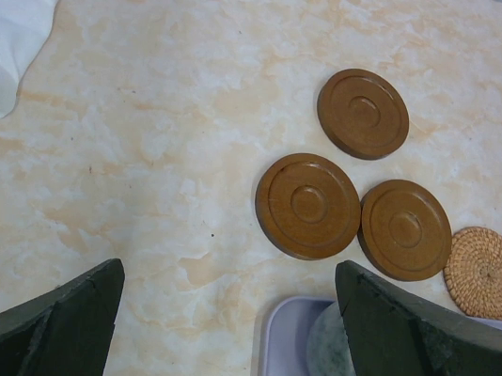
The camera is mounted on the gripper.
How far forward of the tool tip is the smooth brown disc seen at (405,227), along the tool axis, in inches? It's 6.6 in.
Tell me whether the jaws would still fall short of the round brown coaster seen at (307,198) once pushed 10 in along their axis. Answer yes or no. No.
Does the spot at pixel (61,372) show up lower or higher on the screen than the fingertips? The spot at pixel (61,372) is lower in the photo.
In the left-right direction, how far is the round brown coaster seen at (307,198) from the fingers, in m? 0.078 m right, approximately.
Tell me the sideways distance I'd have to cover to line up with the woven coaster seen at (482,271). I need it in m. 0.278 m right, roughly.
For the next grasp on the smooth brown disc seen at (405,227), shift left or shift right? My answer: right.
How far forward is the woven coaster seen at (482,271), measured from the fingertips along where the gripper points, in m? That'd be 0.138 m.
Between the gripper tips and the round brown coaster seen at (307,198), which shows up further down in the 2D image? The gripper tips are further down in the 2D image.
